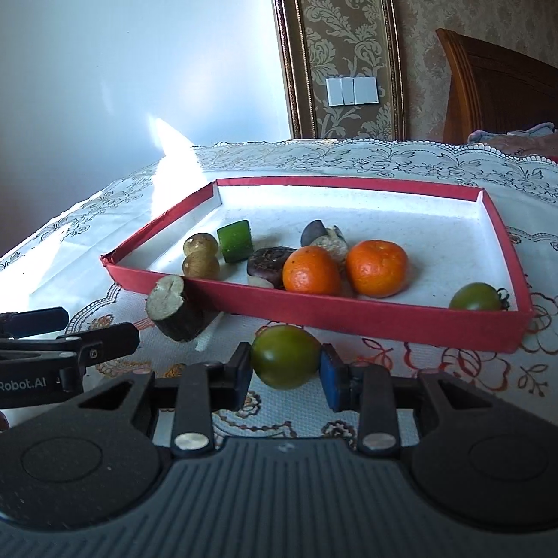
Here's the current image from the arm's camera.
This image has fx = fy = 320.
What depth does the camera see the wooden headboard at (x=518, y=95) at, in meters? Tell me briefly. The camera sees the wooden headboard at (x=518, y=95) at a depth of 0.954 m.
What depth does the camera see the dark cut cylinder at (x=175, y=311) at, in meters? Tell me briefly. The camera sees the dark cut cylinder at (x=175, y=311) at a depth of 0.189 m.
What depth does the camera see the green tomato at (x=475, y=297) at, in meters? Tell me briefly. The camera sees the green tomato at (x=475, y=297) at a depth of 0.158 m.
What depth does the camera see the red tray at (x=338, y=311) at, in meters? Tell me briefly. The camera sees the red tray at (x=338, y=311) at a depth of 0.177 m.
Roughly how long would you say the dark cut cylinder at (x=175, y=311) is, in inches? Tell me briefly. At its longest, the dark cut cylinder at (x=175, y=311) measures roughly 1.8 in.
